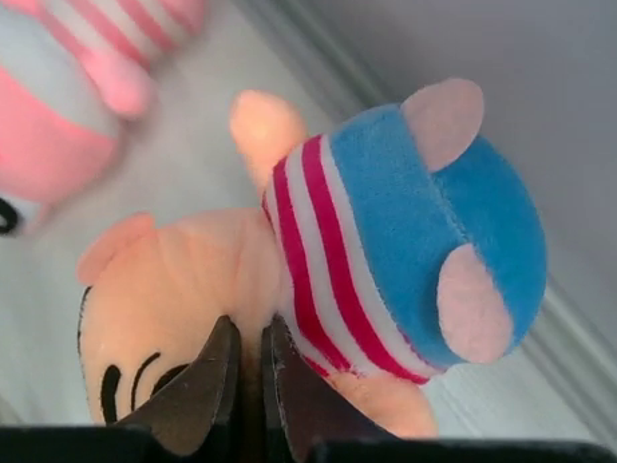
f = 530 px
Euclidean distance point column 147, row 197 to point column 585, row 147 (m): 0.223
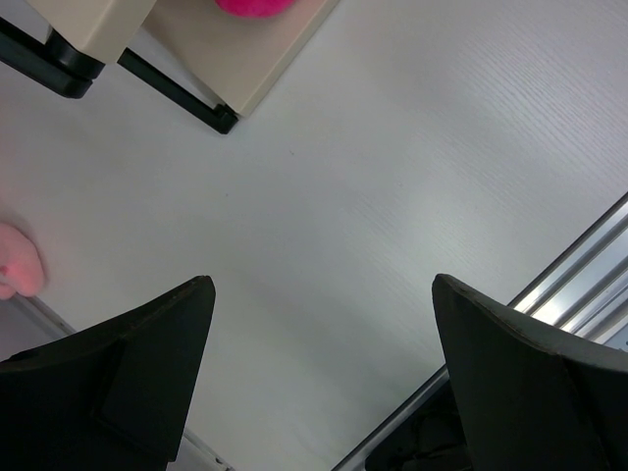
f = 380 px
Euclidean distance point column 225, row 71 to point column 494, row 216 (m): 0.303
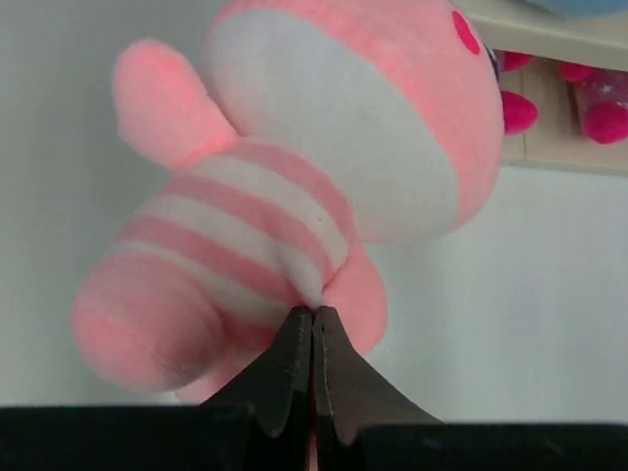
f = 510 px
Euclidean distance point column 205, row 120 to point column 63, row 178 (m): 0.288
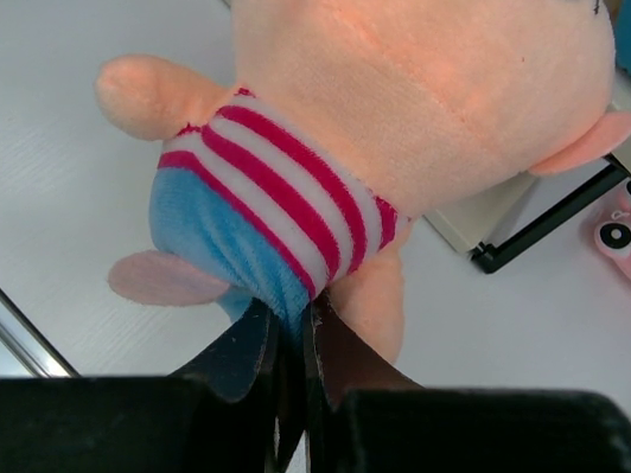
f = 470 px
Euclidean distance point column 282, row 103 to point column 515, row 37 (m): 0.056
